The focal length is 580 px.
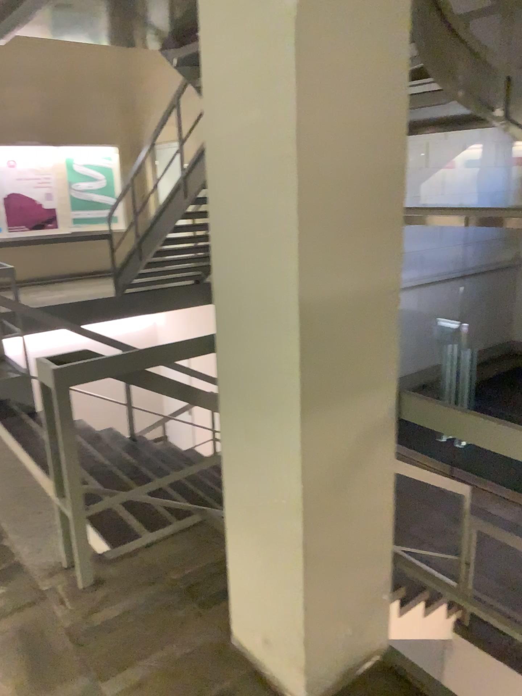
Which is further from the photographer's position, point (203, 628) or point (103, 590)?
point (103, 590)

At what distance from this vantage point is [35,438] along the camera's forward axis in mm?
3951

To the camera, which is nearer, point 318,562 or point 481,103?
point 318,562

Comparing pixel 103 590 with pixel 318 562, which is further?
pixel 103 590

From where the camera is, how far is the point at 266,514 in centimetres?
161

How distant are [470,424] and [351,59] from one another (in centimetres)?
94

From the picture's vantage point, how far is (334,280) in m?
1.45

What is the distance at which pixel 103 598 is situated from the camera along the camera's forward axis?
2176 mm

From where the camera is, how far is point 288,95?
127cm

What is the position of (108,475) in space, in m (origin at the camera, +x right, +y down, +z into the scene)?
(-1.02, 0.91, 3.90)

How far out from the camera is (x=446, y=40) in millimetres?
3455

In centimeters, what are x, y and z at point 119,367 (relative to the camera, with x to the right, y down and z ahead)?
(-52, 10, 216)

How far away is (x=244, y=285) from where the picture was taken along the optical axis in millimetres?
1515

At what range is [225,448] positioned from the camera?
171 centimetres

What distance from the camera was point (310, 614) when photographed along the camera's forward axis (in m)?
1.59

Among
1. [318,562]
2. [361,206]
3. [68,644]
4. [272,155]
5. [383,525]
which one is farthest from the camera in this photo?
[68,644]

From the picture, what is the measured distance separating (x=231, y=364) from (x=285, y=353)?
23cm

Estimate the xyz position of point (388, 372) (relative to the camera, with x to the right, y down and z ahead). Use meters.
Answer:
(0.35, 0.09, 1.58)

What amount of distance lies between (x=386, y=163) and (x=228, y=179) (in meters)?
0.40

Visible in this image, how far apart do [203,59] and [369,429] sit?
41.9 inches

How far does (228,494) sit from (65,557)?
97 cm

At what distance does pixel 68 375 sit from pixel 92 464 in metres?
2.08

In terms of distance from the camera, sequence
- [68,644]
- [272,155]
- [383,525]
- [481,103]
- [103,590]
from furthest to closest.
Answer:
[481,103] > [103,590] > [68,644] > [383,525] > [272,155]
